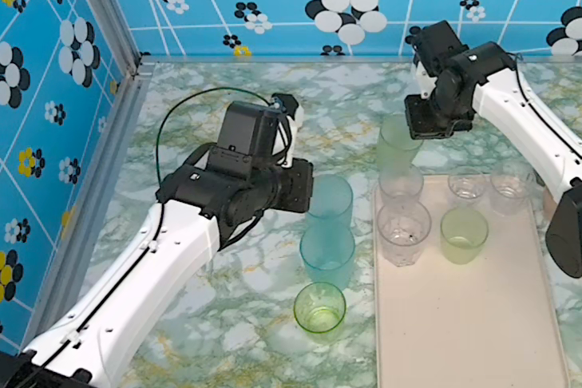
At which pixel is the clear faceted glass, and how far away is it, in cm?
(511, 182), 100.9 cm
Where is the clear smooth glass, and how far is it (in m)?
(402, 226), 0.957 m
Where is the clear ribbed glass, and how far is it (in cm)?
(466, 186), 100.9 cm
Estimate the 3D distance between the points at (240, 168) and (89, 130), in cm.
64.9
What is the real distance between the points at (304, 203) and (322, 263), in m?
0.238
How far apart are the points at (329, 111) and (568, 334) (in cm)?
57.3
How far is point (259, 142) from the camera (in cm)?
64.9
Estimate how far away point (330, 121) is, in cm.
113.2
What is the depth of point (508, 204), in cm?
102.0
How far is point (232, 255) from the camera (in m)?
0.956
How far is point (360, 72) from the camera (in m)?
1.219
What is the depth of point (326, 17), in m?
1.195
